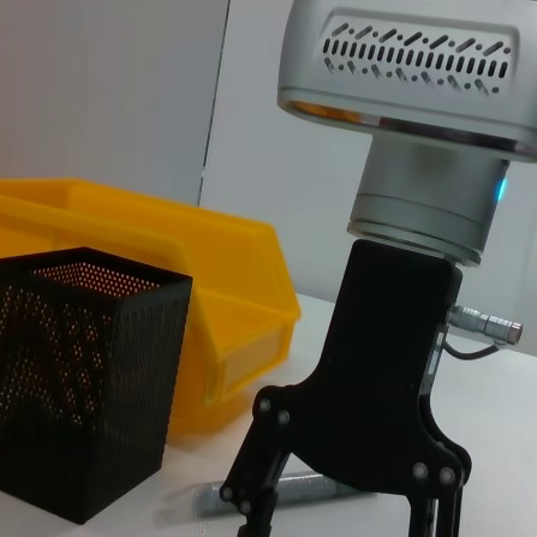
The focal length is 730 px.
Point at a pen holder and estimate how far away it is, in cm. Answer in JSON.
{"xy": [84, 332], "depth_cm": 32.8}
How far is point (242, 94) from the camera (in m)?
0.920
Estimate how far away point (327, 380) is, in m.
0.245
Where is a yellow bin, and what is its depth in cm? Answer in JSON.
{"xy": [244, 305], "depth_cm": 55.1}
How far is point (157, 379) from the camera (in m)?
0.375
